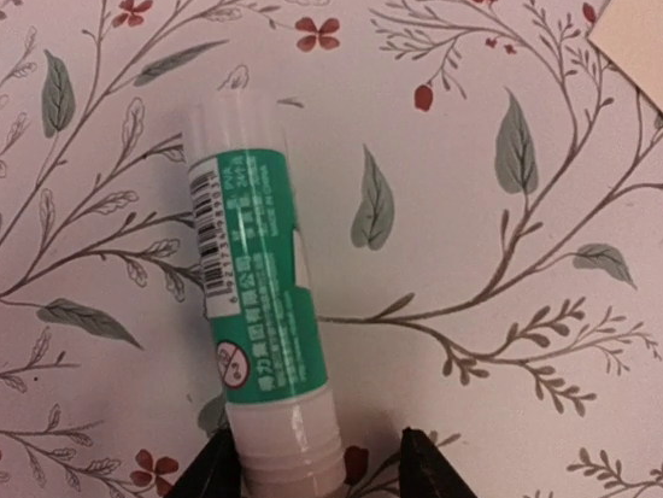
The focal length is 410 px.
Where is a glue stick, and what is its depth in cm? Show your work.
Pixel: (259, 309)
Opposite edges: (206, 307), (308, 288)
Span in the image = √((308 − 206)² + (307 − 288)²) = 104 px
Physical span ≈ 2.1 cm
Distance = focal length × physical span ÷ span in the image = 410 × 2.1 ÷ 104 = 8.3 cm
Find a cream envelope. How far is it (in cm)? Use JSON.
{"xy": [651, 29], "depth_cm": 11.3}
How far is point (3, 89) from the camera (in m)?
0.108
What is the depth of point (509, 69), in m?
0.109
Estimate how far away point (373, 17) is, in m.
0.111
